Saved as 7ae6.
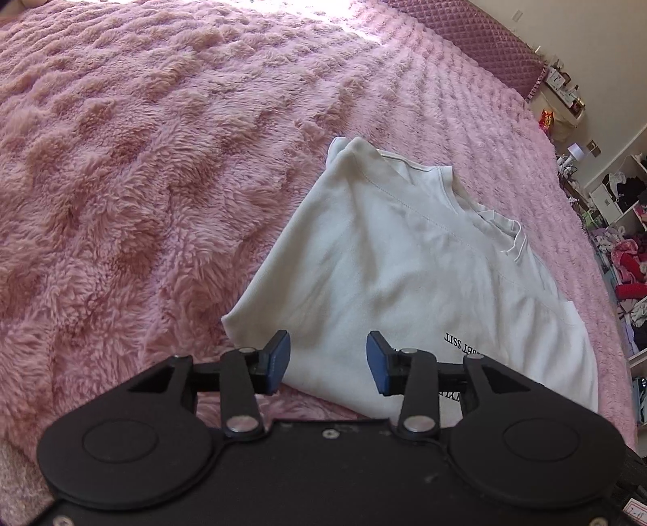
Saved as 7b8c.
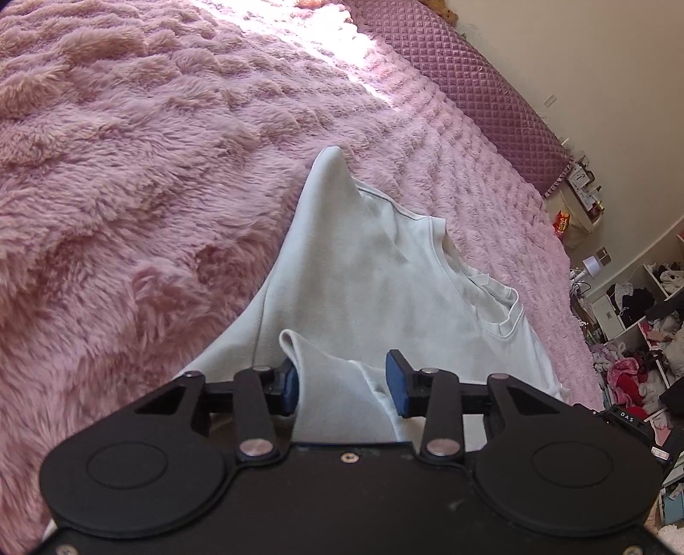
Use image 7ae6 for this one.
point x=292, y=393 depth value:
17.6 centimeters
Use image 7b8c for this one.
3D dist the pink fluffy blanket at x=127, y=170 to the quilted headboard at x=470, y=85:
178.1 centimeters
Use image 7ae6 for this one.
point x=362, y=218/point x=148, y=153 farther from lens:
Point x=362, y=218
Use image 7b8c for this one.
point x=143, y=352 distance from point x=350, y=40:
142.0 centimeters
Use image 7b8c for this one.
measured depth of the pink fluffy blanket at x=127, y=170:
14.5 centimeters
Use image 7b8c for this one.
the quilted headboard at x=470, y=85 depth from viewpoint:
141.1 centimeters
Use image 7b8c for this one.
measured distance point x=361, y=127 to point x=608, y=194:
219.1 centimeters
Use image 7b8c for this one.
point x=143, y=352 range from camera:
11.0 centimeters
